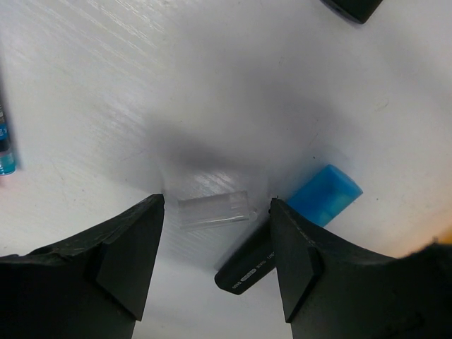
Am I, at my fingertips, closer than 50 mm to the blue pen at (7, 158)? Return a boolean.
False

